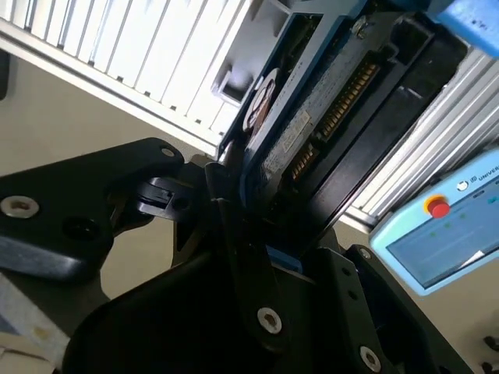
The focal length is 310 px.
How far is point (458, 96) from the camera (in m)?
0.450
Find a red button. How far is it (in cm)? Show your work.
Position in the image: (439, 208)
Edges: (430, 213), (446, 203)
Apparent span = √((446 − 430)² + (213 − 203)²) = 19 px
Real span ≈ 2.9 cm
Depth = focal length × real span ÷ apparent span = 310 × 2.9 ÷ 19 = 47.3 cm
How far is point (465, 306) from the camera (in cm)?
197.3
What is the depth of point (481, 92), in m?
0.447
